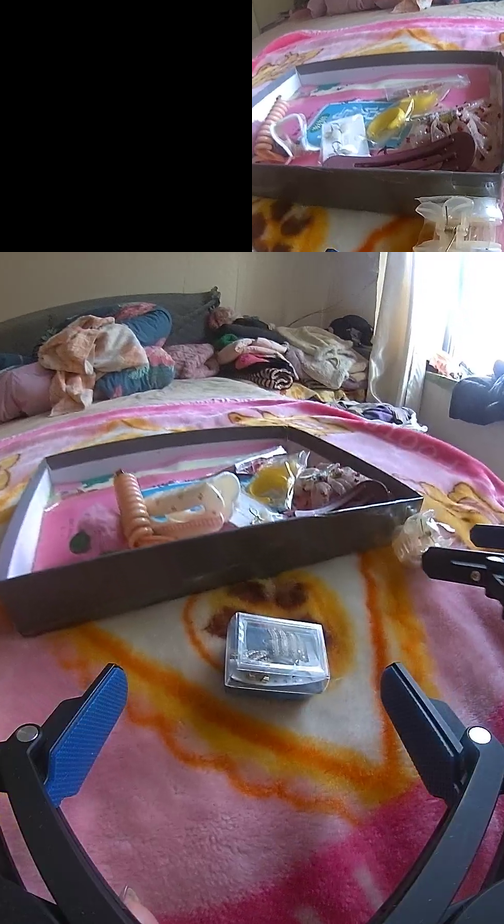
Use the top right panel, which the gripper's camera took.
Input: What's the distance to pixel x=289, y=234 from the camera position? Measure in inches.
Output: about 7.1 in
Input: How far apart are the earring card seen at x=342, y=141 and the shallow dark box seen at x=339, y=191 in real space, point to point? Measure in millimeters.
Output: about 67 mm
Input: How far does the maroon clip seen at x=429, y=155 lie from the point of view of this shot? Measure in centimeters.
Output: about 17.7 cm
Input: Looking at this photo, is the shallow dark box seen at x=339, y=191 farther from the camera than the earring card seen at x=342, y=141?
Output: no
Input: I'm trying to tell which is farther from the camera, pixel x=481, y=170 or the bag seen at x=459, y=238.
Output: pixel x=481, y=170
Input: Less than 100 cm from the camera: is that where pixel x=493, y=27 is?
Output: yes
